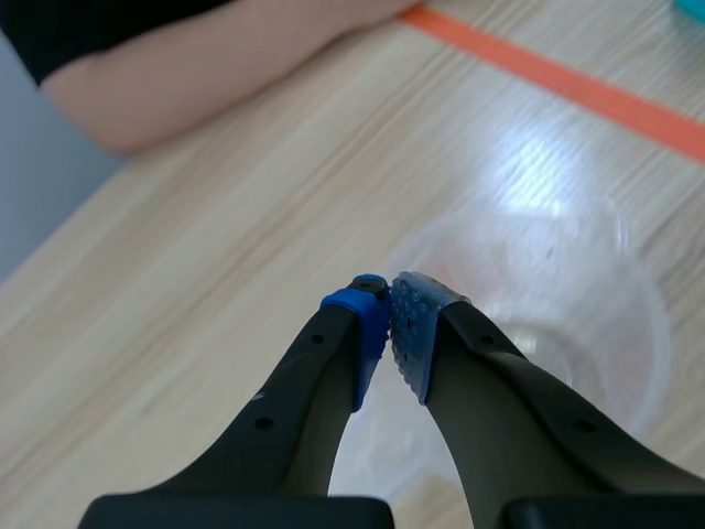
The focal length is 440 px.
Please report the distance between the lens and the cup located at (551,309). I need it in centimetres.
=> 21.4 cm
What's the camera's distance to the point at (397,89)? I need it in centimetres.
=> 31.4 cm
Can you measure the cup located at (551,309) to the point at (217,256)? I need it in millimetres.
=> 229 mm
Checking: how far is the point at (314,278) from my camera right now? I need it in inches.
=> 11.0 in
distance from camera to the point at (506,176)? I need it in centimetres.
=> 25.2 cm
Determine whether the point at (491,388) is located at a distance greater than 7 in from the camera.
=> no
